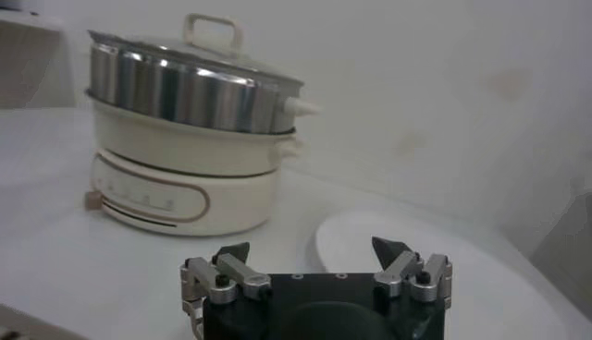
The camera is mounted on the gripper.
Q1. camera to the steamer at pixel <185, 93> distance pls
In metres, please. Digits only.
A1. 0.326

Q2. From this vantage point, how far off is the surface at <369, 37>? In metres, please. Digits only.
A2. 0.699

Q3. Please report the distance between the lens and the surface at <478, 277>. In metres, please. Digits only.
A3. 0.457

